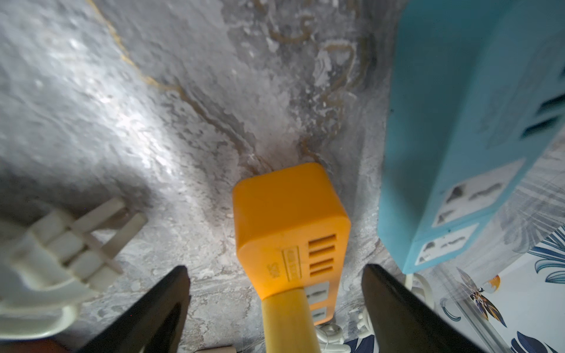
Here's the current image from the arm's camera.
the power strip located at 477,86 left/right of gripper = right
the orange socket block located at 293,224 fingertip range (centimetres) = 4
